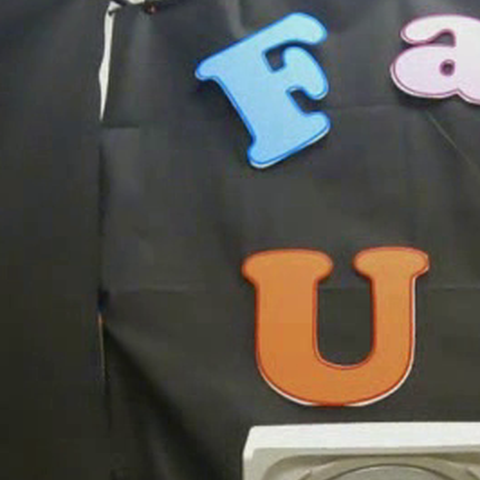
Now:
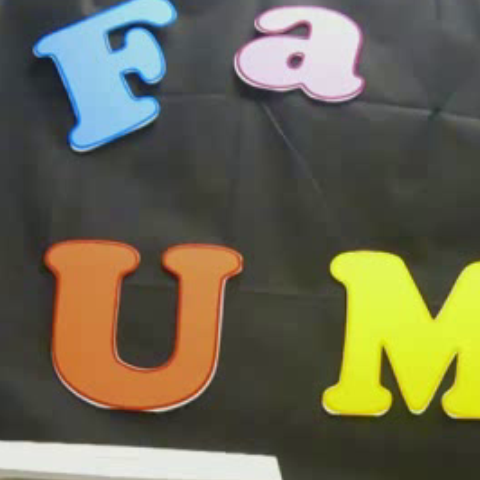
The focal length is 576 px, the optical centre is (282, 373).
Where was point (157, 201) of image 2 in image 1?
[341, 209]
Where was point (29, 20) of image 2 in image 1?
[183, 45]
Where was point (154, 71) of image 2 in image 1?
[317, 87]
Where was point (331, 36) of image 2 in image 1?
[474, 42]
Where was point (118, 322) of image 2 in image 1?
[317, 324]
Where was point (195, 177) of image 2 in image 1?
[373, 184]
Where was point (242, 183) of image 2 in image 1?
[418, 187]
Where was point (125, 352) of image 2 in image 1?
[327, 352]
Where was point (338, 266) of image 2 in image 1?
out of view
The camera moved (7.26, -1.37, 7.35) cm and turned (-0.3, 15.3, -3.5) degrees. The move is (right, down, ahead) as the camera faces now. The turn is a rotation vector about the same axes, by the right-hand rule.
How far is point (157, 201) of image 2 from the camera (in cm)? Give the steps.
In image 1: (341, 209)
Lens distortion: too large to triangulate
Depth ≈ 91.1 cm
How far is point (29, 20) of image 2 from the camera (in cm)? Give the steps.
In image 1: (183, 45)
Lens distortion: too large to triangulate
Depth ≈ 84.8 cm
